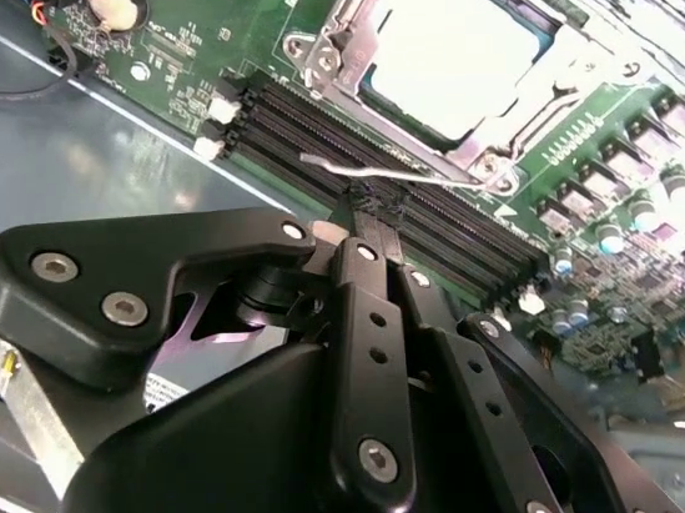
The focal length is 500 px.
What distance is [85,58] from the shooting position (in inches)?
7.83

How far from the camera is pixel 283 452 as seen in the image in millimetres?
66

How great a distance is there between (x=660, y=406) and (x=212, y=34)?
9.45 inches

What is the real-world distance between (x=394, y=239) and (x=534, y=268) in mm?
87

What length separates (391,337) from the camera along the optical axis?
0.090 metres

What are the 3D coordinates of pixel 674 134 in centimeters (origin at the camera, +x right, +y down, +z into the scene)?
(10.5, -3.9, 15.9)

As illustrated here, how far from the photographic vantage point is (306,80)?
0.178 metres

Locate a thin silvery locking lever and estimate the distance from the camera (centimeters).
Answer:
(387, 175), 20.0 centimeters

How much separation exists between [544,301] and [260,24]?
0.168 meters

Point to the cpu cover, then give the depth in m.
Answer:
(344, 29), 0.162 m

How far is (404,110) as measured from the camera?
175 mm

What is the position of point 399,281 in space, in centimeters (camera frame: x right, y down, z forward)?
(1.4, 0.6, 12.3)

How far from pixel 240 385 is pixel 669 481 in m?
0.183

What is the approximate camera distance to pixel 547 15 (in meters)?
0.147

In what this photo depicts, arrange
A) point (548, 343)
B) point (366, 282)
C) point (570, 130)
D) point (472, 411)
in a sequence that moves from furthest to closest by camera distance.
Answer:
point (548, 343), point (570, 130), point (366, 282), point (472, 411)

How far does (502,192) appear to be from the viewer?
0.638ft

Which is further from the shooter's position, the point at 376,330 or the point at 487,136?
the point at 487,136

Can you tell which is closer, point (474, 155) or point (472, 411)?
point (472, 411)

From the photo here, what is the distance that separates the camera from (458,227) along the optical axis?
21.2 cm
